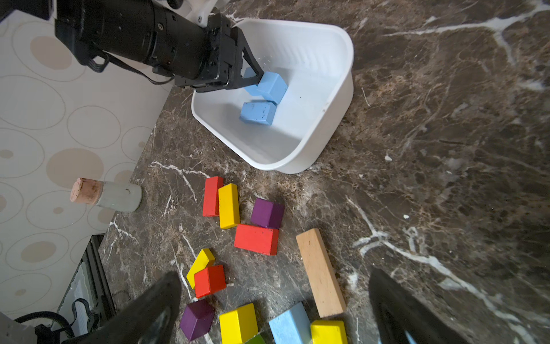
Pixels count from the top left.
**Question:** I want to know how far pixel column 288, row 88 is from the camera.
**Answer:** 30.1 centimeters.

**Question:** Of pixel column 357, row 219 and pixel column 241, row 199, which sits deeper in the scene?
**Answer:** Pixel column 241, row 199.

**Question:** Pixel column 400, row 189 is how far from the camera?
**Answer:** 19.1 centimeters.

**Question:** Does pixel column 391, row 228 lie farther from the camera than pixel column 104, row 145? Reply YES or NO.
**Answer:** NO.

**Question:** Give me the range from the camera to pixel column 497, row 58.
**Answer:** 17.6 centimeters.

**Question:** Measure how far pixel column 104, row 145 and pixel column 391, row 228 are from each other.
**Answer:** 68.4 centimeters.

